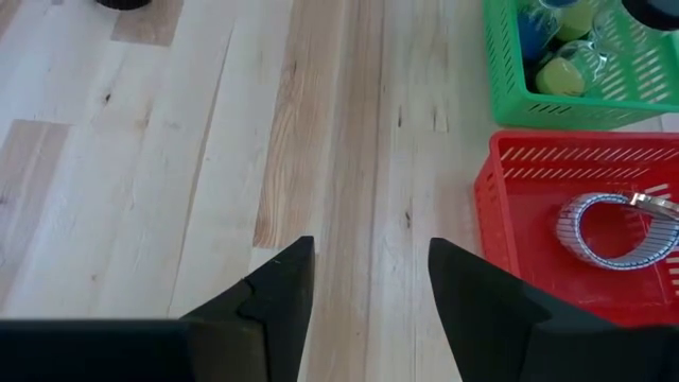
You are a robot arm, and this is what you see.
the silver watch seen at x=654, y=249 L/R of the gripper ... right
L/R of the red tray seen at x=545, y=168 w.r.t. gripper ... right
the silver watch seen at x=654, y=249 approach depth from the jaw tips ... 10 centimeters
the red tray seen at x=545, y=168 distance from viewpoint ... 23 centimeters
